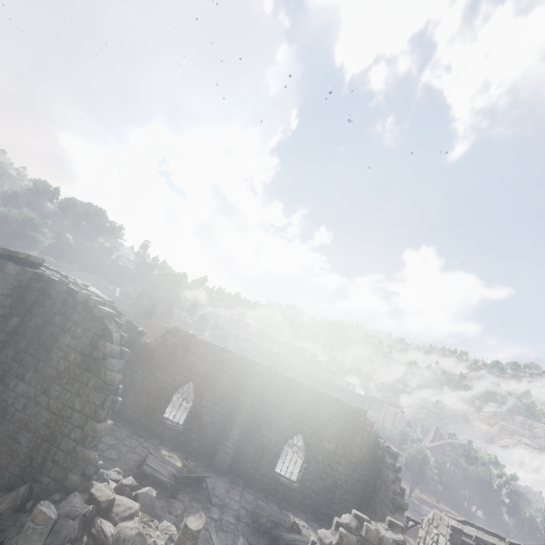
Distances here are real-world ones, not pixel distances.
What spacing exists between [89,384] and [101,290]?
234 feet

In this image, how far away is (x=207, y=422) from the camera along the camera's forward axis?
18.3 meters

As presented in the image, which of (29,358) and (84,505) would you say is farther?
(29,358)

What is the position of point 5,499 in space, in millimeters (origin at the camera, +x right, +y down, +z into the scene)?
(-8258, 7020, 8430)

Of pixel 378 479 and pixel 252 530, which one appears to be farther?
pixel 378 479

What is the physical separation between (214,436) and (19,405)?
1162cm

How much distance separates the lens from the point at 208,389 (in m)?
18.9

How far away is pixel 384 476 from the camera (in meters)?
16.4

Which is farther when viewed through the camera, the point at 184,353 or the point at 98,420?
the point at 184,353

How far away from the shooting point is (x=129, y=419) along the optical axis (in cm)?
1831

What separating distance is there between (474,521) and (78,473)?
76.5m

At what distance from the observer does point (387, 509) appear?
14.9m

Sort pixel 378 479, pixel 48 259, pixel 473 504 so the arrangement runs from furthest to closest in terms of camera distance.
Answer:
pixel 48 259 > pixel 473 504 > pixel 378 479

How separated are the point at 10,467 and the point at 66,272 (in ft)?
237

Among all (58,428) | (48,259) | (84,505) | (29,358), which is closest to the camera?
(84,505)

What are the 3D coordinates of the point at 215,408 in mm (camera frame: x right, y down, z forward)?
(-3871, 9283, 18625)

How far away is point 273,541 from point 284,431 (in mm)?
5813

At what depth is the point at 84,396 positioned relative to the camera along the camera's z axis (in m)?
9.91

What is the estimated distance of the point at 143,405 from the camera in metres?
18.6

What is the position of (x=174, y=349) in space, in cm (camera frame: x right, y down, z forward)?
(-709, 556, 1966)

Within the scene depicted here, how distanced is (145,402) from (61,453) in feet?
31.8

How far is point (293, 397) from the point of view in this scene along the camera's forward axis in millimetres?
18891

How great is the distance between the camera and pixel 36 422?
963cm
